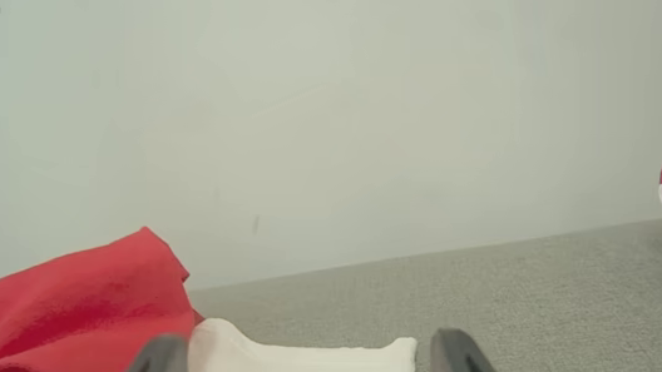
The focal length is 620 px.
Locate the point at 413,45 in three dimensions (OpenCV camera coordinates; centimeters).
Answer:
(7.5, -12.3, 59.3)

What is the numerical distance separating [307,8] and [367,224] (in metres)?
0.21

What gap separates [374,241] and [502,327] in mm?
310

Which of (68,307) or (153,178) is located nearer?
(68,307)

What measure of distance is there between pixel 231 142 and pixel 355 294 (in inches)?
10.44

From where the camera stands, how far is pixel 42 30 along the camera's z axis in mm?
609

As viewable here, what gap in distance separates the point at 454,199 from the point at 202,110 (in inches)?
10.22

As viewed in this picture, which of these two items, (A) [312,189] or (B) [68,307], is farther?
(A) [312,189]

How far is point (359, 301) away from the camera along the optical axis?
401mm

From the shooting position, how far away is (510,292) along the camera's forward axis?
1.231 ft

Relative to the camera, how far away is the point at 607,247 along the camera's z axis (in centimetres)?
42.5

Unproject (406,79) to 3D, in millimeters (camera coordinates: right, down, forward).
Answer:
(71, -95, 600)

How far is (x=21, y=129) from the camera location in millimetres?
632

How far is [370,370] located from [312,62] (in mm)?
364

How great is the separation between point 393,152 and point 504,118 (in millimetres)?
108

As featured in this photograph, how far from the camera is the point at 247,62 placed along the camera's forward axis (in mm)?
605

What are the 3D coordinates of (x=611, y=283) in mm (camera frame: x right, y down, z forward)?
(170, 58, 364)

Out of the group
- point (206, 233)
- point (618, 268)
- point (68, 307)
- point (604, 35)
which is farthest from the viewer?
point (206, 233)

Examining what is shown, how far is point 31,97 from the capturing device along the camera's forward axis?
62.3cm

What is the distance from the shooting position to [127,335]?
0.26 m

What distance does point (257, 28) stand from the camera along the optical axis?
598 millimetres

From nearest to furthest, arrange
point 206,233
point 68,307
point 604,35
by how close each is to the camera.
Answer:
point 68,307 → point 604,35 → point 206,233

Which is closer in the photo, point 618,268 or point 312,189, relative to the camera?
point 618,268
